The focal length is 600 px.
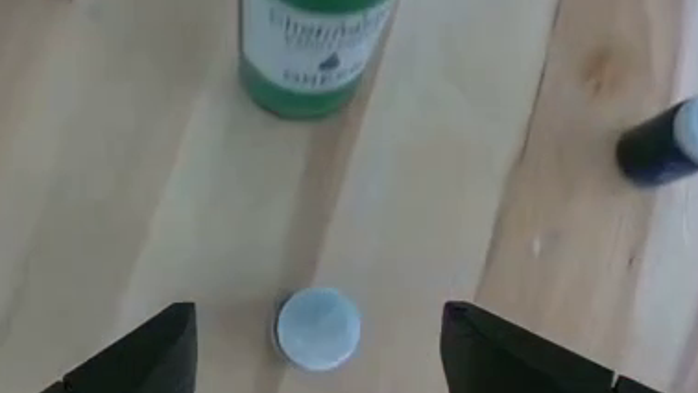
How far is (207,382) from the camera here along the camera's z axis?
15.2cm

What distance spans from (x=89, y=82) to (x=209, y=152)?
4.0 centimetres

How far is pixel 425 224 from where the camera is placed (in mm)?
172

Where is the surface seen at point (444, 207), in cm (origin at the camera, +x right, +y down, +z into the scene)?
(2.6, 0.3, 17.4)

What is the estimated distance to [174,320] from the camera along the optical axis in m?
0.09

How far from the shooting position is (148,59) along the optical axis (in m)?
0.17

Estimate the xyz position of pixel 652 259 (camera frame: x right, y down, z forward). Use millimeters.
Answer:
(86, 18, 181)

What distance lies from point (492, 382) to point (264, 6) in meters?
0.08

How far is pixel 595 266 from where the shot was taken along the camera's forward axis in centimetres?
17.7

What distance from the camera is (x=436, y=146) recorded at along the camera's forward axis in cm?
17.8

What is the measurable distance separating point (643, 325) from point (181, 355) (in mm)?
141

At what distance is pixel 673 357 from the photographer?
0.17 meters

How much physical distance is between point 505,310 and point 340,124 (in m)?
0.07

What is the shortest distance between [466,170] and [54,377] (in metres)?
0.13

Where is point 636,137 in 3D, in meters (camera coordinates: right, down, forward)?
(0.080, -0.016, 0.180)

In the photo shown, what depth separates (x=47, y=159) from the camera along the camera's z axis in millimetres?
159

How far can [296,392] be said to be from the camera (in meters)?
0.15

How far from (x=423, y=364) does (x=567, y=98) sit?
3.55 inches
